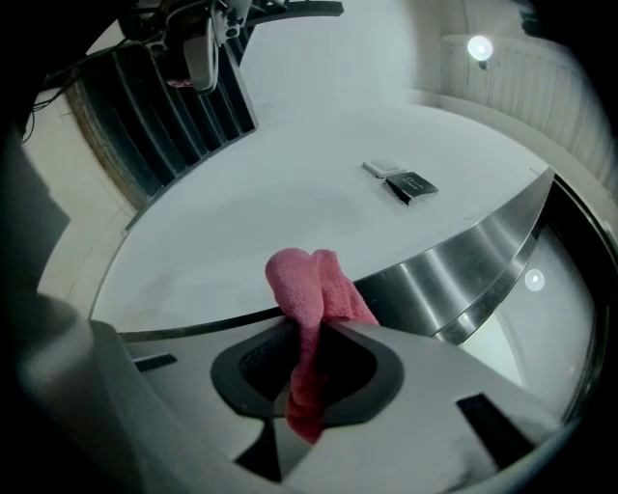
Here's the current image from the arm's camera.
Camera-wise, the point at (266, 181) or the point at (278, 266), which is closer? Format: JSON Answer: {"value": "point at (278, 266)"}
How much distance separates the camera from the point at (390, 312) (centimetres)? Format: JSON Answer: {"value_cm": 11.2}
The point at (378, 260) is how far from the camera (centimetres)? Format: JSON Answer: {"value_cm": 18.7}
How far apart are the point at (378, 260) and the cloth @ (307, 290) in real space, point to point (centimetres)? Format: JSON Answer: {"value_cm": 12.9}
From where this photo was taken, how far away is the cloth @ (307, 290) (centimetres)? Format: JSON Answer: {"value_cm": 10.1}
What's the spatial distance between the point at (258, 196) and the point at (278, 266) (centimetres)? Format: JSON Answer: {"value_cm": 30.9}
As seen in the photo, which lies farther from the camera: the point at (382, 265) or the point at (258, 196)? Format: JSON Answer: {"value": "point at (258, 196)"}
